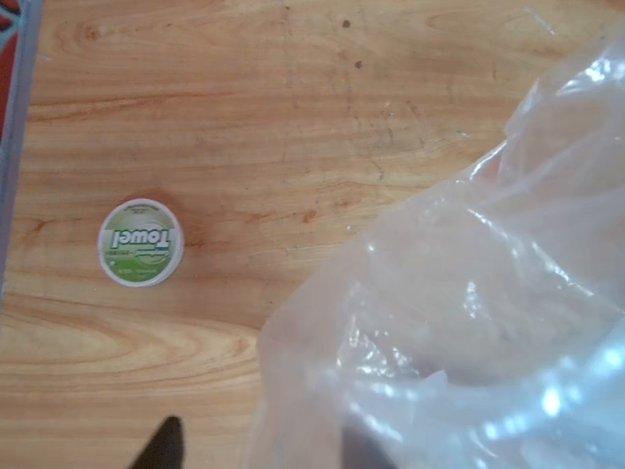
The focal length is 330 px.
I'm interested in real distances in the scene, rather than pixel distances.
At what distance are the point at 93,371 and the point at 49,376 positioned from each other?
0.083 feet

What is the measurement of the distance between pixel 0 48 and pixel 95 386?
0.255 m

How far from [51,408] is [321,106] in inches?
8.82

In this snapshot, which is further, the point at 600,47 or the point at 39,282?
the point at 600,47

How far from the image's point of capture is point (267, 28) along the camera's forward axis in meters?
0.217

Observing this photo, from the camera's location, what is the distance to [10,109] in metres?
0.229

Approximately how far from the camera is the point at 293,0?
0.224 meters

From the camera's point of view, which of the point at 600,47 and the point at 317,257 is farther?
the point at 600,47

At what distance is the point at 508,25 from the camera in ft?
0.776

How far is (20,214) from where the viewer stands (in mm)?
174

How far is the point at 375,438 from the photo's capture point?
0.170 meters

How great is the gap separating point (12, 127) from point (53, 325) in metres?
0.169

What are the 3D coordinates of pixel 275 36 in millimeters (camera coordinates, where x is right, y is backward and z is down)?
(-26, -217, -120)

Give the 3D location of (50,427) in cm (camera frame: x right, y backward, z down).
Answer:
(-14.1, -15.5, 9.7)

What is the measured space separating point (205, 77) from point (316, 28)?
77 millimetres

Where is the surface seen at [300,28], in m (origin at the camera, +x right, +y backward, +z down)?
(-0.010, -0.220, -0.124)

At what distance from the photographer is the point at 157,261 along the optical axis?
0.169 metres

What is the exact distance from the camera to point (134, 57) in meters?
0.202

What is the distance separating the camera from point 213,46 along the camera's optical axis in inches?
8.28

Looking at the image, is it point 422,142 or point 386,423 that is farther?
point 422,142

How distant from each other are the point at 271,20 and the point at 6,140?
219 mm
